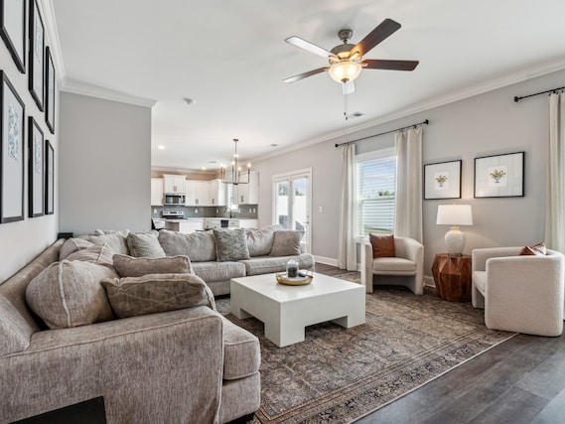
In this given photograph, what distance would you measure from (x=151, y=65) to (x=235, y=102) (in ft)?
4.38

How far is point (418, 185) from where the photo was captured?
180 inches

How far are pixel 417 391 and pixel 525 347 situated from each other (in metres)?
1.32

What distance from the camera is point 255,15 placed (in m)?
2.45

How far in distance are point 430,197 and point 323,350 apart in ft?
9.95

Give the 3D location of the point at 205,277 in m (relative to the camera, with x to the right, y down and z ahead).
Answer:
(-0.95, 0.80, 3.68)

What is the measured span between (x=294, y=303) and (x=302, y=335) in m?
0.29

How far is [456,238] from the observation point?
3.87 m

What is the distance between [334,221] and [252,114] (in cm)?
263

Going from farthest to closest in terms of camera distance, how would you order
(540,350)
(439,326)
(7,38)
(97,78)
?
(97,78), (439,326), (540,350), (7,38)

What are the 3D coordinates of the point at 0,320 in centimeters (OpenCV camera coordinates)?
(-93, 36, 97)

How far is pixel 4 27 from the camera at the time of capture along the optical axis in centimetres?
128

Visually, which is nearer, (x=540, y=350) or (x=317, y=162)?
(x=540, y=350)

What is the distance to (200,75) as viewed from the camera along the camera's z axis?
3482 mm

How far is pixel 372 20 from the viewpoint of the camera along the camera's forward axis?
2.52 m

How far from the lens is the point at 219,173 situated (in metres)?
10.7

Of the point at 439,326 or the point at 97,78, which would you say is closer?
the point at 439,326

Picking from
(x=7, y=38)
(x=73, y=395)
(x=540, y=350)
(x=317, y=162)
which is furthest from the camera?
(x=317, y=162)

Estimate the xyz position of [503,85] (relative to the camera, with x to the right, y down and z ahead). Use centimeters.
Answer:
(264, -151, 375)

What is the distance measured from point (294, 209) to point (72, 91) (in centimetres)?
477

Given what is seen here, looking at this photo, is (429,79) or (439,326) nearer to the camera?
(439,326)

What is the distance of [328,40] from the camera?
9.24 feet

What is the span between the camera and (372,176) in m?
5.42
